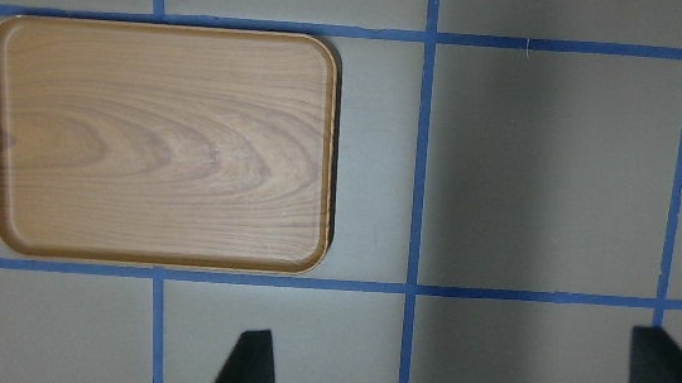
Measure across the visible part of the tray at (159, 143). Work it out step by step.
Real size ≈ 22.1 cm
Edge pixels: (154, 261), (169, 25)
Size in the image = √((169 - 154)² + (261 - 25)²) = 236 px
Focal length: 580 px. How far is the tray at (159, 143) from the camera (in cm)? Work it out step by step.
Distance = focal length · real size / size in the image = 580 · 22.1 / 236 = 54.3 cm
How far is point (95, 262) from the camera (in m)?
0.552
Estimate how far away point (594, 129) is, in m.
0.537
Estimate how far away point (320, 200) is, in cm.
54.3
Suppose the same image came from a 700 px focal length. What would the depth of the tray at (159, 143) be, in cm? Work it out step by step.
Distance = focal length · real size / size in the image = 700 · 22.1 / 236 = 65.6 cm
